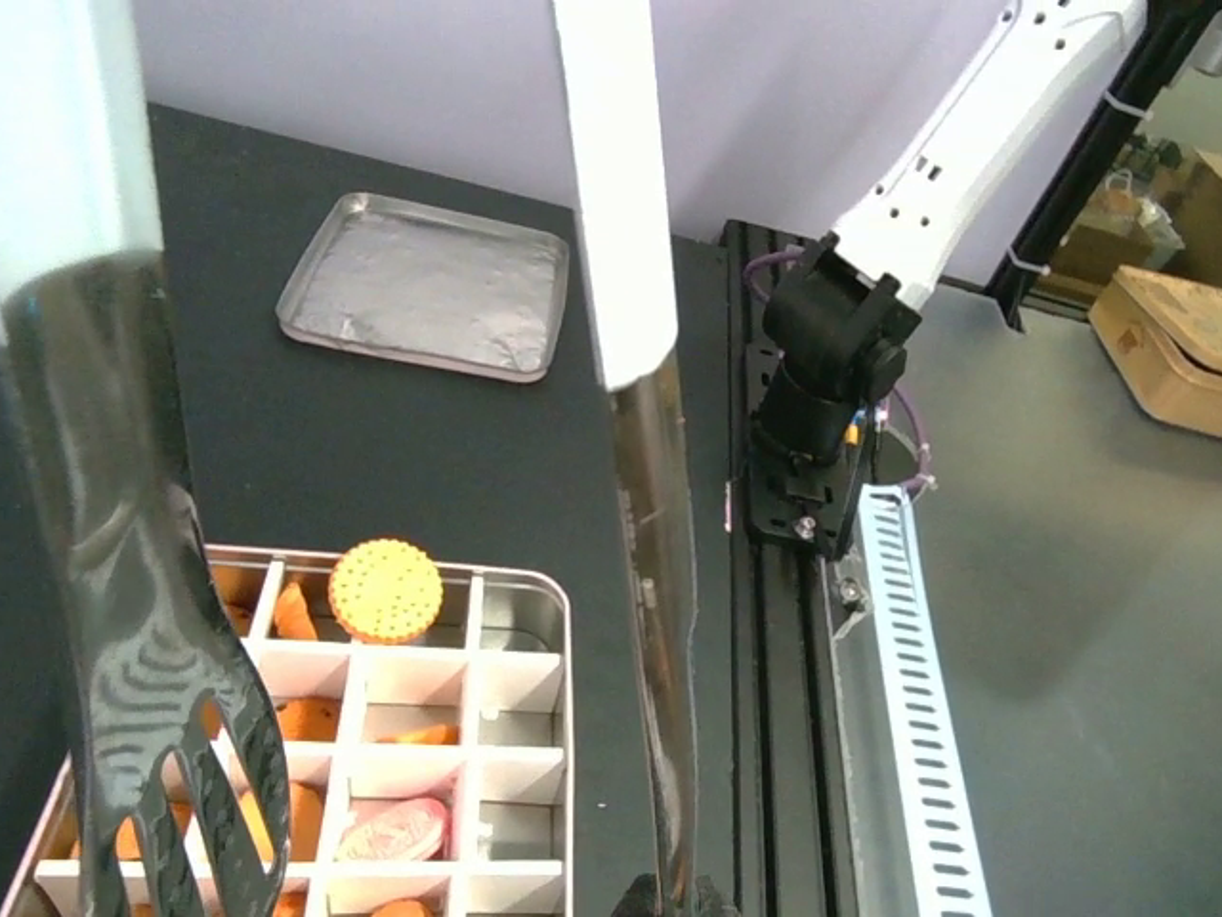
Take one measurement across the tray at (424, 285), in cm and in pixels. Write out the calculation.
Real span: about 19.2 cm
Edges: (300, 260), (562, 313)
Apparent span = sqrt((562 - 300)^2 + (313 - 260)^2) = 267 px
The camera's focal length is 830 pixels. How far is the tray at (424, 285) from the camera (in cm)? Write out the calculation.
Distance = focal length * real span / apparent span = 830 * 19.2 / 267 = 59.7 cm
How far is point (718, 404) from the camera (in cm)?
62.0
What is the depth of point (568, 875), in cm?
31.2
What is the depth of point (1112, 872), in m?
0.429
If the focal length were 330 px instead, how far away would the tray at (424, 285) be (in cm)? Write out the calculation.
Distance = focal length * real span / apparent span = 330 * 19.2 / 267 = 23.7 cm
